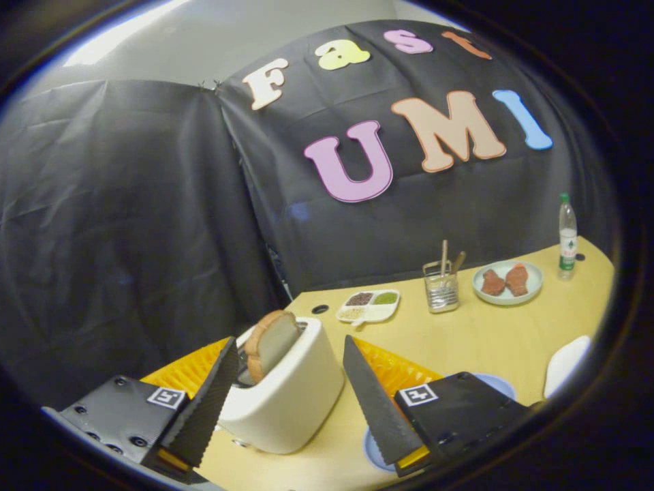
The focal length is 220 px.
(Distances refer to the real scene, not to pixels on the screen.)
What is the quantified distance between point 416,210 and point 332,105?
59.9cm

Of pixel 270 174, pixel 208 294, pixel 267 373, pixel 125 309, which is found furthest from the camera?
pixel 270 174

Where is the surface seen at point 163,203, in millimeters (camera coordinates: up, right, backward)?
(167, -528, -577)

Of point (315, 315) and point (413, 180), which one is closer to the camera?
point (315, 315)

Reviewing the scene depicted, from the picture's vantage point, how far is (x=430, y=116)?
0.63m

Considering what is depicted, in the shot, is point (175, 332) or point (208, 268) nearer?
point (175, 332)

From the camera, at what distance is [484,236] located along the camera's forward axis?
0.69m

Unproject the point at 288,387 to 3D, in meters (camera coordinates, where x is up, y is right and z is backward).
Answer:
(-0.176, -0.036, -0.194)

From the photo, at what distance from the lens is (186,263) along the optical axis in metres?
0.61

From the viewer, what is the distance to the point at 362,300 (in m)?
0.63

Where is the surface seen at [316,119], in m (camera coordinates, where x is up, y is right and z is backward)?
(0.616, -0.024, -0.814)

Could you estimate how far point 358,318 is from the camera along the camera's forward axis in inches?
21.37

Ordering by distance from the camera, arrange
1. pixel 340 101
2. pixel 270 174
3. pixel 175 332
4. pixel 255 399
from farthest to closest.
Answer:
pixel 270 174 → pixel 340 101 → pixel 175 332 → pixel 255 399

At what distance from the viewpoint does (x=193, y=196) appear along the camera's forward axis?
69.0 centimetres

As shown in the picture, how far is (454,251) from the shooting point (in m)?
0.75

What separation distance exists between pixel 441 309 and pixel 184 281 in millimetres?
729

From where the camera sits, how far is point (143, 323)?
420 millimetres

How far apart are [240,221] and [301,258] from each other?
329 mm

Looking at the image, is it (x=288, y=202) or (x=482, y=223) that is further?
(x=288, y=202)

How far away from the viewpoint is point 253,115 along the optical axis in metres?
0.92

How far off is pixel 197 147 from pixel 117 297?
0.74m

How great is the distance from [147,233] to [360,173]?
0.79 metres

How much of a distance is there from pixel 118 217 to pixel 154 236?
0.14 metres
